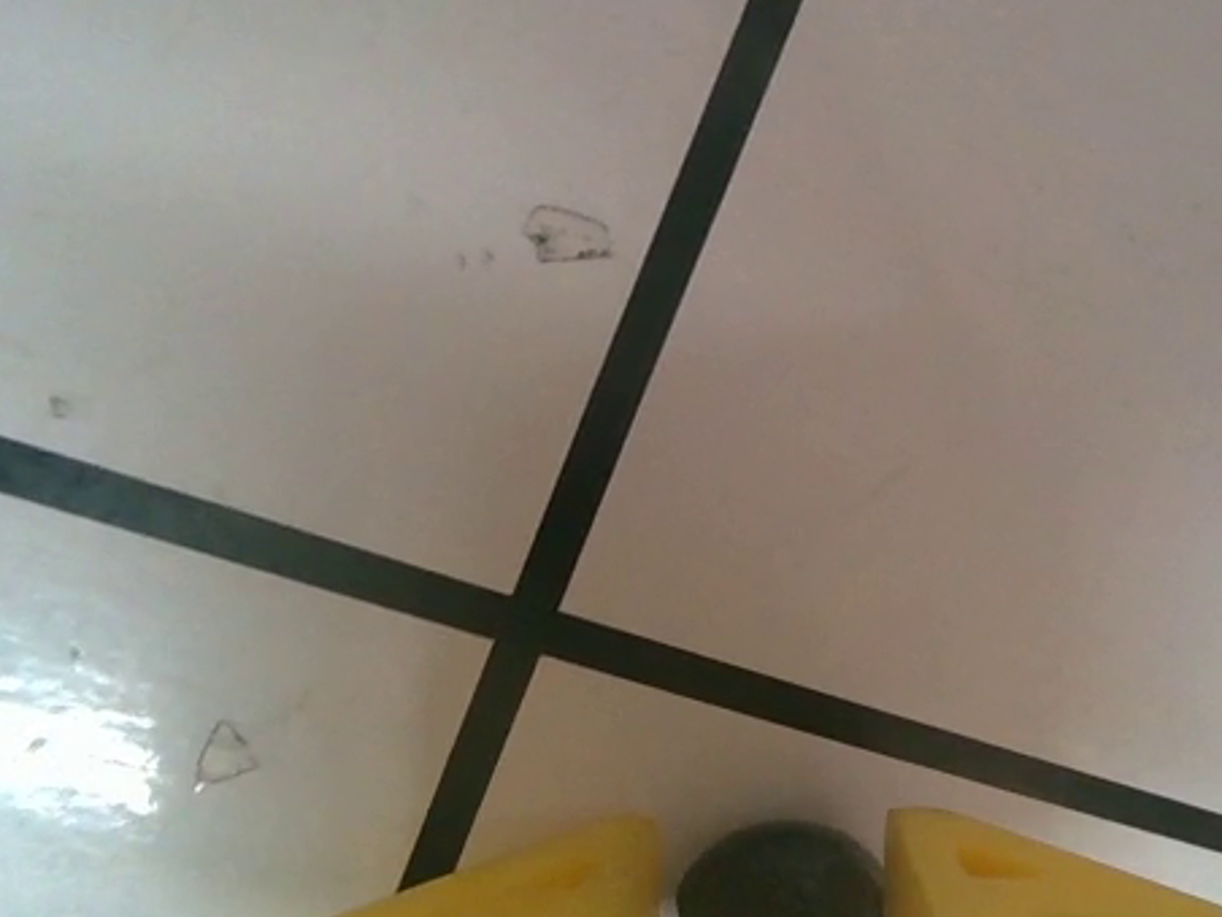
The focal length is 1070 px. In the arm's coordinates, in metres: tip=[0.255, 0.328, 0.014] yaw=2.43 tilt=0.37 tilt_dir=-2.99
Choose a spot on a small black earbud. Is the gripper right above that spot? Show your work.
Small black earbud: at (779, 910)
Going straight down, the gripper lands at: (774, 868)
Gap right in the image ≈ -0.001 m
Gap up in the image ≈ -0.002 m
Image right, in the arm's axes = (cos(yaw), sin(yaw)) = (cos(2.43), sin(2.43)) = (-0.757, 0.653)
Image up, in the arm's axes = (-sin(yaw), cos(yaw)) = (-0.653, -0.757)
Move = gap right × image right + gap up × image up = -0.001 × (-0.757, 0.653) + (-0.002) × (-0.653, -0.757) = (0.002, 0.001) m
New position = tip + move = (0.255, 0.328) + (0.002, 0.001) = (0.257, 0.329) m
Distance to move = √(0.002² + 0.001²) = 0.002 m
Lined up (within 0.02 m)? 0.002 < 0.02, so yes
